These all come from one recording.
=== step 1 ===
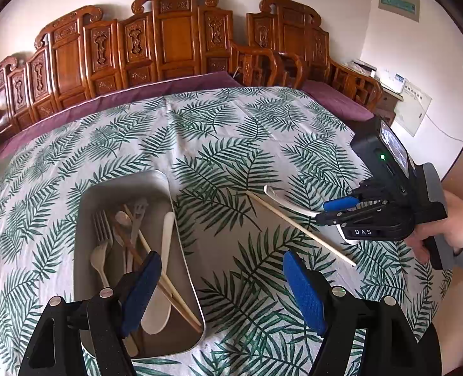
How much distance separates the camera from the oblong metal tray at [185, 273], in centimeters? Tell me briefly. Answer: That's 20.2 centimeters.
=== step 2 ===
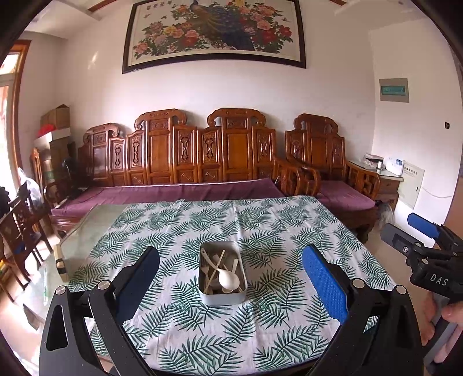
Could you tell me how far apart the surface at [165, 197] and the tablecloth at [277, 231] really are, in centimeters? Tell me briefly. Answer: I get 89.4 centimeters.
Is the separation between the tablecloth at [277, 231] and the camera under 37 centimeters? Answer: no
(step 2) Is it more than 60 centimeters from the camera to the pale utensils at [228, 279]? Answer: no
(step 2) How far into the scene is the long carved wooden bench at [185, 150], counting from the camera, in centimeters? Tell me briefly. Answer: Around 151.1 centimeters.
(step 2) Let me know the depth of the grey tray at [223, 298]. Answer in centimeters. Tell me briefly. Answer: Somewhere near 38.4 centimeters.
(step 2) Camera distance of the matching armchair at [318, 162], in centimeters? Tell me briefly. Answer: 159.6 centimeters.
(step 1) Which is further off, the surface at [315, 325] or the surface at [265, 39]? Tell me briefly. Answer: The farther one is the surface at [265, 39].
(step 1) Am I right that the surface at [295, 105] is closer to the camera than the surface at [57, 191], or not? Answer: no
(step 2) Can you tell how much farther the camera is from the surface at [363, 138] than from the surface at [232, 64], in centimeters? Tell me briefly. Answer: Around 31.6 centimeters deeper.
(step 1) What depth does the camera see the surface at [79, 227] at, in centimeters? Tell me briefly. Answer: 17.3 centimeters from the camera.
